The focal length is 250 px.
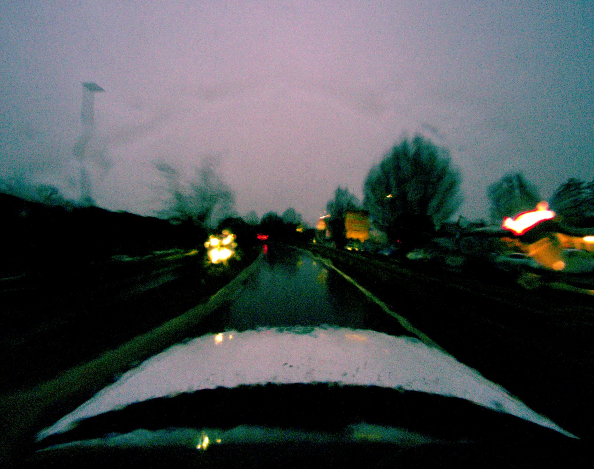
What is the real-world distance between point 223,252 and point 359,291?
4.29 m

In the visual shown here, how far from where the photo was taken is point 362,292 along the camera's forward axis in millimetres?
6773

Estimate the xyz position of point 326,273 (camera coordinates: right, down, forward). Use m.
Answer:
(2.62, 3.54, 22.32)

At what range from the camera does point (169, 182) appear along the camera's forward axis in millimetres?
6701

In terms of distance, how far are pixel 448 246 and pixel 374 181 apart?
3846 cm

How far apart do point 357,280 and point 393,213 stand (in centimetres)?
599

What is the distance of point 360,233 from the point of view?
1527 centimetres

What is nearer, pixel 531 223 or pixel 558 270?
pixel 558 270

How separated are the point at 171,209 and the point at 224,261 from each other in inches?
84.8

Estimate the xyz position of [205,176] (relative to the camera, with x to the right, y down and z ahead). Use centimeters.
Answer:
(-271, -168, 716)

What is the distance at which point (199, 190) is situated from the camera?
7372 mm

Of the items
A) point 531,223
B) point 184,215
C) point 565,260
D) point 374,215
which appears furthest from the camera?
point 531,223

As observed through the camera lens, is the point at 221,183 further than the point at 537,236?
No

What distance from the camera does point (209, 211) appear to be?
7.46 metres

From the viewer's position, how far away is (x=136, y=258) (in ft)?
48.7

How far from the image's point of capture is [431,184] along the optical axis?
11.9 metres

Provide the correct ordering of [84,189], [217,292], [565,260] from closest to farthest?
[217,292] < [84,189] < [565,260]

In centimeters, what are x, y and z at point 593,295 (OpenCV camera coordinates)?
(1417, 292, 1194)

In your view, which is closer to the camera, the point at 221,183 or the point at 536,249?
the point at 221,183

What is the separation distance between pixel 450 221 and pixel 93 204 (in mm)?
17239

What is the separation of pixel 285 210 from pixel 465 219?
41.9 meters

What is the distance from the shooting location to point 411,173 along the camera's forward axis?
1298cm

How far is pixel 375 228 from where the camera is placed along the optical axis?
15013 millimetres
